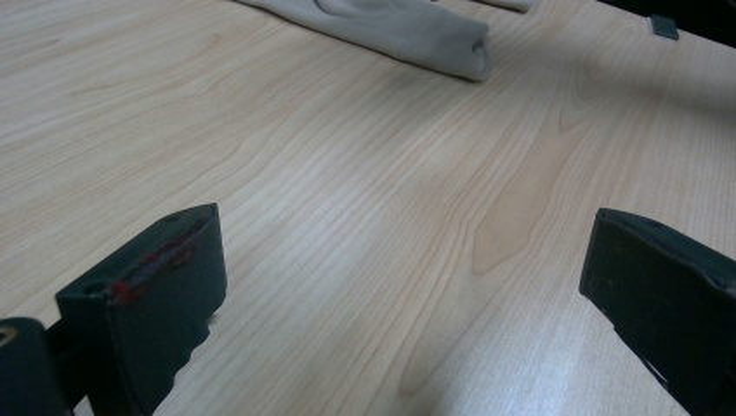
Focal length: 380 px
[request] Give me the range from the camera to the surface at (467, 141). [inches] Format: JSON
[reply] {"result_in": 8.5}
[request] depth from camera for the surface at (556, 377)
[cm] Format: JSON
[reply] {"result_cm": 13.6}
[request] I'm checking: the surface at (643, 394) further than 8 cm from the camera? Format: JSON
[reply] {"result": true}
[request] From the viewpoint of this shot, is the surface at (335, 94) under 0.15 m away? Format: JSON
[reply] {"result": false}
